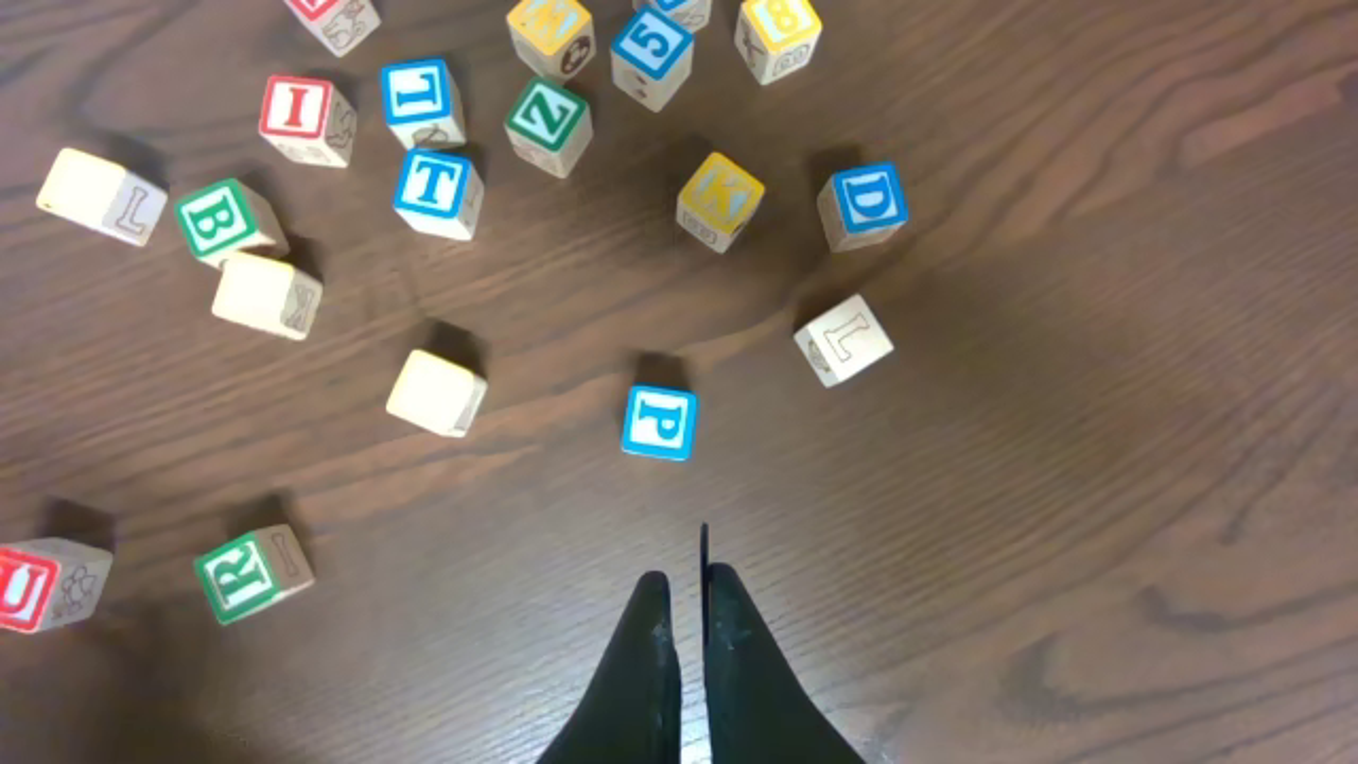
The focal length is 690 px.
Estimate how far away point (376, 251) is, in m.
0.343
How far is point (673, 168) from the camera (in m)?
0.356
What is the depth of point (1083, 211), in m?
0.363
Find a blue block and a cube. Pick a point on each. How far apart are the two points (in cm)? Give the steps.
Blue block: pixel (663, 410), depth: about 30.7 cm
Cube: pixel (436, 400), depth: about 30.5 cm
Gap across the image: about 10.1 cm
Depth gap = 30.7 - 30.5 = 0.2 cm
Straight-line distance = sqrt(gap across the image^2 + depth gap^2) = sqrt(10.1^2 + 0.2^2) = 10.1 cm
